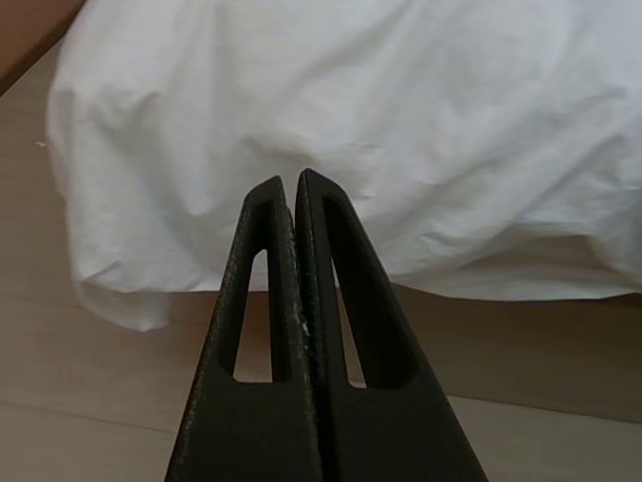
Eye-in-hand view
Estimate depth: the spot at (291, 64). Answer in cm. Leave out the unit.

51.7

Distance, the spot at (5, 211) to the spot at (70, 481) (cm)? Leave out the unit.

62.0

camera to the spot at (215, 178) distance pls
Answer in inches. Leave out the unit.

21.4

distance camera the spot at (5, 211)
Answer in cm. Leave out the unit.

117.1

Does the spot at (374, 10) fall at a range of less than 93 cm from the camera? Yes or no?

yes

